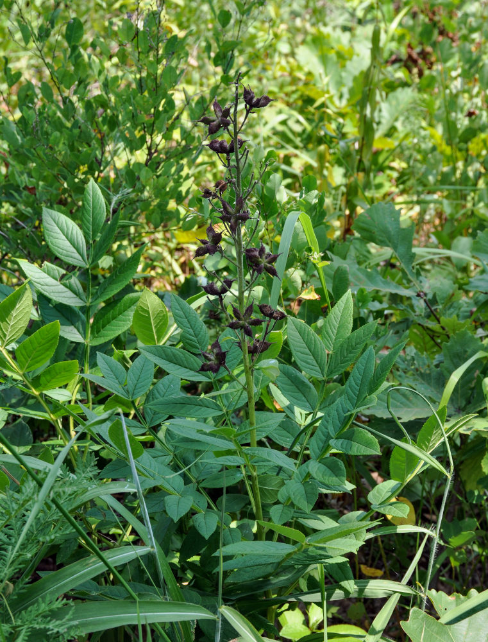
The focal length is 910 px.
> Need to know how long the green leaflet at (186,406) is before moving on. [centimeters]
I'd say 7.7 cm.
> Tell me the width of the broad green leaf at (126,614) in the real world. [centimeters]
Somewhere near 2.3 cm.
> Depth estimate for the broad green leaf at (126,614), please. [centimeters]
It's about 81.6 cm away.
